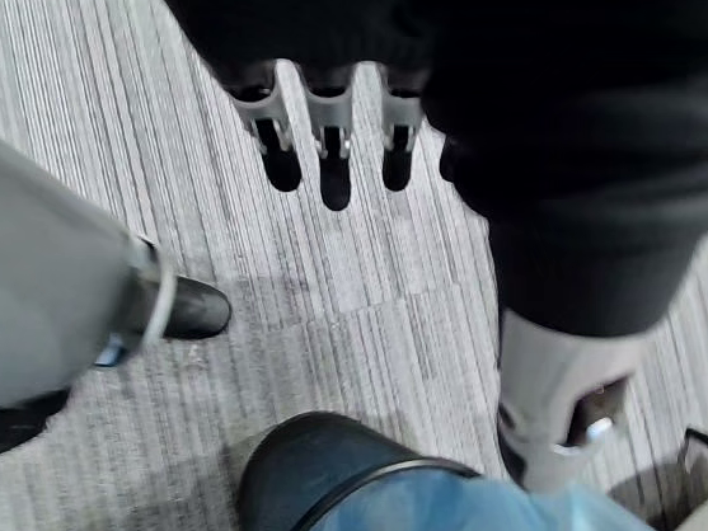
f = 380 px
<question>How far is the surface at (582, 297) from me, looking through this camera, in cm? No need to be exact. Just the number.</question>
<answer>6</answer>
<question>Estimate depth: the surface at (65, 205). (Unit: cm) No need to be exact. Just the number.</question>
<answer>11</answer>
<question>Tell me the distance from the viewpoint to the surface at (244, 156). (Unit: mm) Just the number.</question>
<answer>474</answer>
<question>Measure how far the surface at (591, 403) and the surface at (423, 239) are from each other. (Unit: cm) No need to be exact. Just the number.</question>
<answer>48</answer>
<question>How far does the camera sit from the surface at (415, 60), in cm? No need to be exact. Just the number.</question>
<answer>6</answer>
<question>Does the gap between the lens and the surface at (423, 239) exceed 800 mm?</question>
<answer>no</answer>
